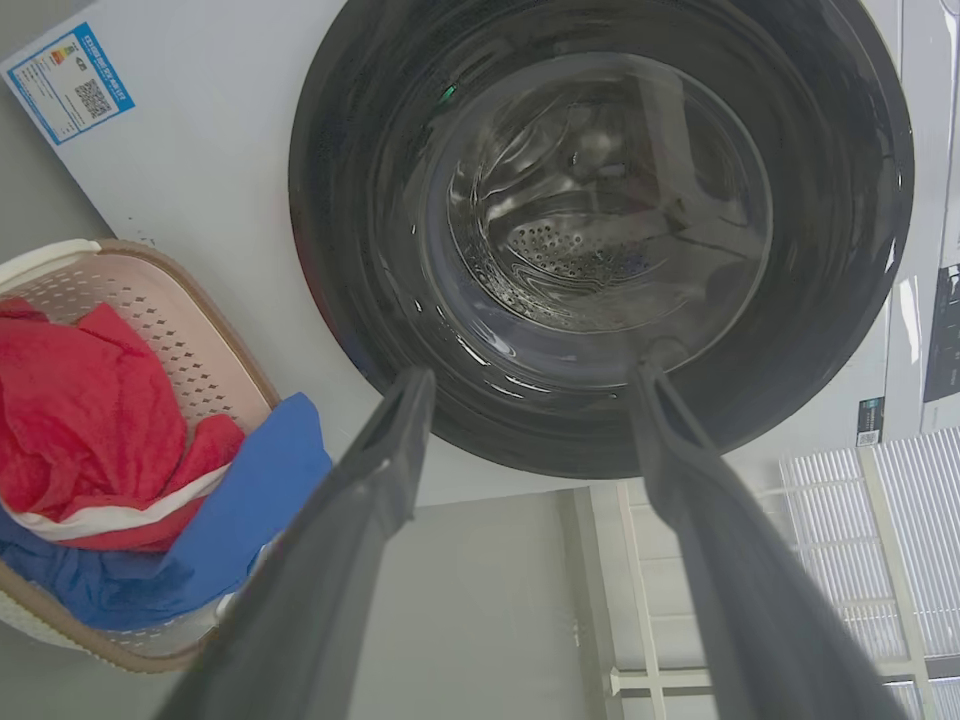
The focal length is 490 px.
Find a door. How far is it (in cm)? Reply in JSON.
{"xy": [815, 201], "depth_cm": 37.0}
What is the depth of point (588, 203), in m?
0.45
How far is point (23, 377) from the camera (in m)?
0.33
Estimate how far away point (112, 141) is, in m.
0.42
